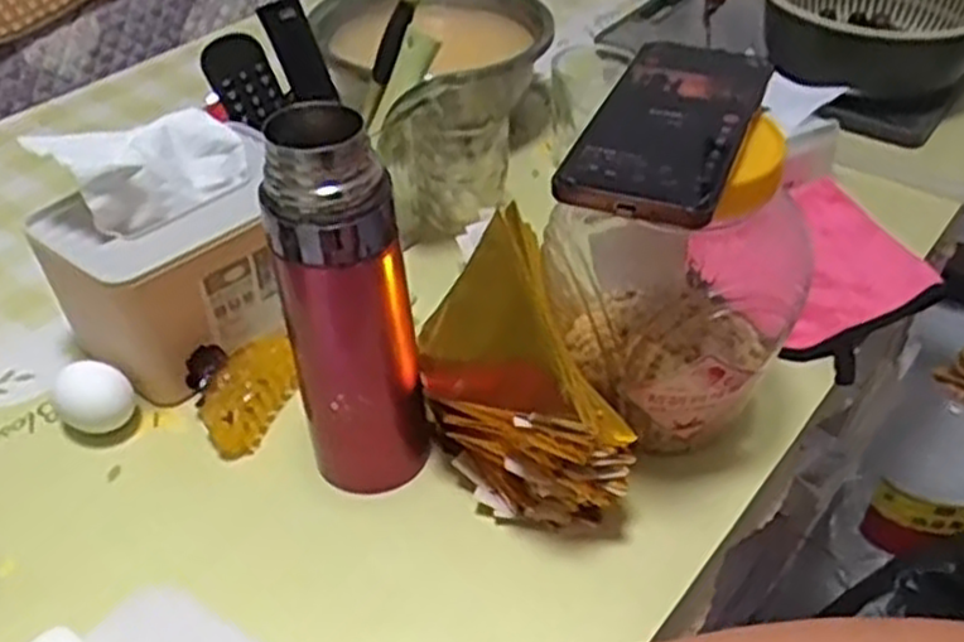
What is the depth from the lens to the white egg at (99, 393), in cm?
55.3
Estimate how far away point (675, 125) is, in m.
0.448
